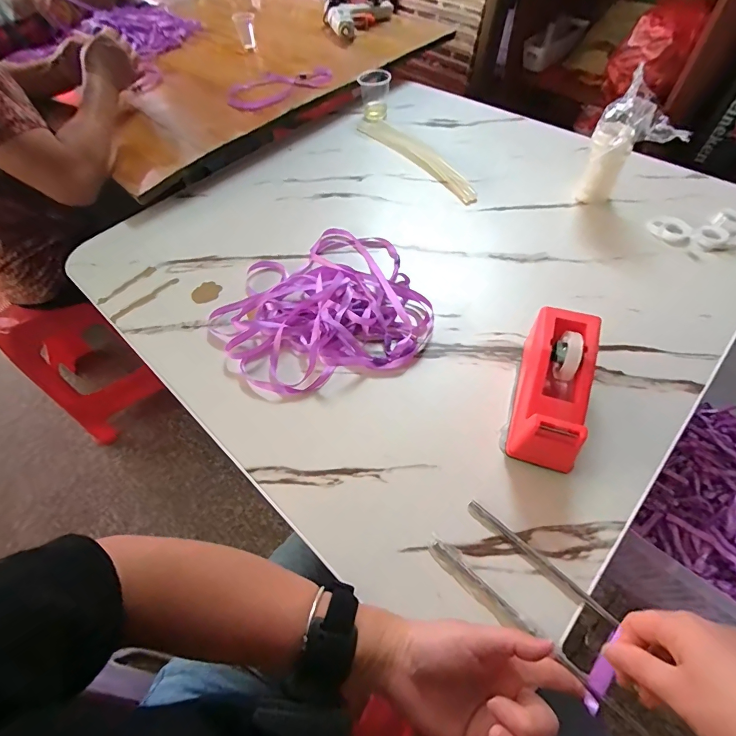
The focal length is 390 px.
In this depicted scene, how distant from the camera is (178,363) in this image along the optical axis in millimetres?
544

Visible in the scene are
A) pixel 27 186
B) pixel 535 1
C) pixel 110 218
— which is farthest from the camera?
pixel 535 1

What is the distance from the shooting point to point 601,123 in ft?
1.71

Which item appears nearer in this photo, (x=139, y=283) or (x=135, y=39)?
(x=139, y=283)

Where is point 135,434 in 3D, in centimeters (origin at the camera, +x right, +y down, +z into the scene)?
(-77.0, 21.9, 128.1)

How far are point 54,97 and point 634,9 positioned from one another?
6.361 feet

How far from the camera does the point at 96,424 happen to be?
111.2cm

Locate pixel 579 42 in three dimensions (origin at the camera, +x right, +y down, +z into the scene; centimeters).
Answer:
(87.5, -135.0, 160.3)

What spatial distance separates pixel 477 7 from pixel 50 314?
1794 mm

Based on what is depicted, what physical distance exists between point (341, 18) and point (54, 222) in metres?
0.78

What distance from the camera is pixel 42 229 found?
71.4 cm

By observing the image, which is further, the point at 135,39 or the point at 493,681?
the point at 135,39

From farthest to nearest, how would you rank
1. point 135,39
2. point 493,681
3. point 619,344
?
point 135,39, point 619,344, point 493,681

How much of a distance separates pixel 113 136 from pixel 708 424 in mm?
1235

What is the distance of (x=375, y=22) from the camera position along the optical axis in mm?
971

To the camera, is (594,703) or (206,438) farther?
(206,438)

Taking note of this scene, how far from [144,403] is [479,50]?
1.75 metres

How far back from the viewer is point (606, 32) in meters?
1.53

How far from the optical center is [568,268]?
531mm

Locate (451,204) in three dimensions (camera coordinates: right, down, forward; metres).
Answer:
(0.134, -0.262, 0.620)

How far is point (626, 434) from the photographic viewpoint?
392 mm

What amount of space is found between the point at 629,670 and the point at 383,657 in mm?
164

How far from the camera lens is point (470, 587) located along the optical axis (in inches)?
12.64
